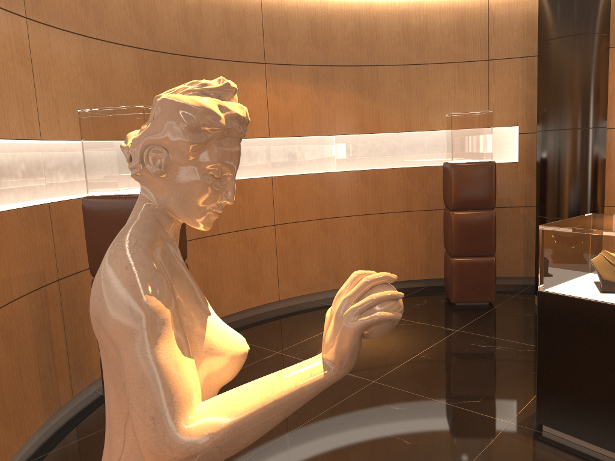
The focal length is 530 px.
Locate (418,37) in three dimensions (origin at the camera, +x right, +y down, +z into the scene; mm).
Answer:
(1249, -2165, 5971)

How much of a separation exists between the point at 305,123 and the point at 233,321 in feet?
7.31

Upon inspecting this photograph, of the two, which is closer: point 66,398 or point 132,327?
point 132,327

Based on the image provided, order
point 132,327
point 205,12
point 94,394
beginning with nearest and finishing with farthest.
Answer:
point 132,327, point 94,394, point 205,12

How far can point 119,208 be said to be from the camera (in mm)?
3084

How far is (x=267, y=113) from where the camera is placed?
549 centimetres

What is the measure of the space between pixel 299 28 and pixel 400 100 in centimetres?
138

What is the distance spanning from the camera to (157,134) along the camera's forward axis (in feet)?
2.91

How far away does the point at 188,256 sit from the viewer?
4928 mm

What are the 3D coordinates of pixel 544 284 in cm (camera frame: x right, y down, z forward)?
(133, 30, 298)

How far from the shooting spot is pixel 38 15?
3.40m

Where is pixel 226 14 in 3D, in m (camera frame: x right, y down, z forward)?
(-0.77, -2.07, 5.10)

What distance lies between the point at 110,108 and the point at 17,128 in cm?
62

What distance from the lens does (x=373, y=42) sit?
19.4 feet

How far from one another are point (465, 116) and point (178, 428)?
510cm

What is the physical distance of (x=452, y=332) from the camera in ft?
15.8

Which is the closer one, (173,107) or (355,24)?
(173,107)

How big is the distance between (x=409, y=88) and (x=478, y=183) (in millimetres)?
1443

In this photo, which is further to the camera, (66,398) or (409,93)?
(409,93)

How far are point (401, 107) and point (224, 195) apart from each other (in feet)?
17.8

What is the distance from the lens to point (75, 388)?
12.1ft

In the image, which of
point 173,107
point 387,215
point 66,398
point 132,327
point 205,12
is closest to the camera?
point 132,327

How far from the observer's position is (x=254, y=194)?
5.48m
